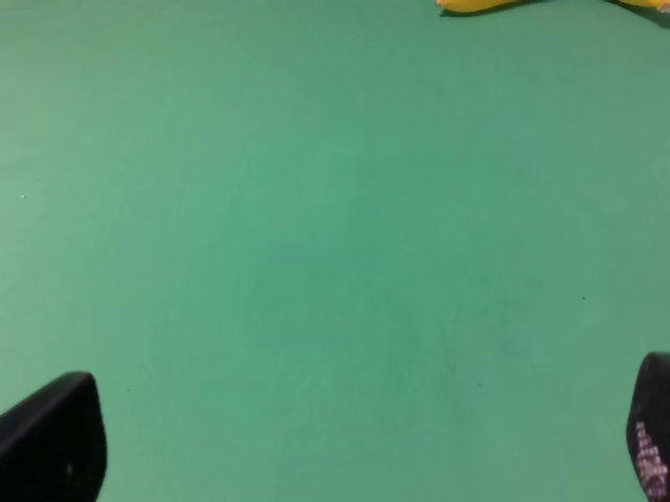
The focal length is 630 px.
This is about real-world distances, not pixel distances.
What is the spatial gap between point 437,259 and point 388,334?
0.062 meters

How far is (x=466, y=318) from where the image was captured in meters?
0.388

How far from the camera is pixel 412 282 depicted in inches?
15.83

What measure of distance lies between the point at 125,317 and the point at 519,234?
25.7cm

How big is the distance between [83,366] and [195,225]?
0.372 feet

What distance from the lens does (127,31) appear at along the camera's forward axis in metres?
0.537

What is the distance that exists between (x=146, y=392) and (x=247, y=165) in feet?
0.572

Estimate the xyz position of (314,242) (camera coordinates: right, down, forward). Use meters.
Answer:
(-0.013, -0.004, 0.420)

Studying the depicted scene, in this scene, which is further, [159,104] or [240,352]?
[159,104]

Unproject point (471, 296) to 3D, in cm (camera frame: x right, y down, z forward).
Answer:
(8.5, 3.0, 39.6)

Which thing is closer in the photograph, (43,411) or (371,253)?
(43,411)

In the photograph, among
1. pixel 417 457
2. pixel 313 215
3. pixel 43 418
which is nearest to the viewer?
pixel 43 418

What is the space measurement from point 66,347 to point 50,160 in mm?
153

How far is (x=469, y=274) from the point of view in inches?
15.92

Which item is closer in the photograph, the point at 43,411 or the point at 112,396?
the point at 43,411

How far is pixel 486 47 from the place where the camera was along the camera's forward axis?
51.8 cm

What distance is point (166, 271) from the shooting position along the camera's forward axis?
0.411 m

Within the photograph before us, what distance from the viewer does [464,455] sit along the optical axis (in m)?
0.344

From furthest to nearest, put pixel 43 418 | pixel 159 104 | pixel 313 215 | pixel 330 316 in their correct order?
pixel 159 104, pixel 313 215, pixel 330 316, pixel 43 418

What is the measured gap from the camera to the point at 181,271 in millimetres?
410

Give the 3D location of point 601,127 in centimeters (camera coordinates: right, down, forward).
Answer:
(19.5, -8.8, 46.9)

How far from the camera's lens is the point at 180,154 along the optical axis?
0.464 metres

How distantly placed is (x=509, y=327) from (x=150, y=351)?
21.5 cm
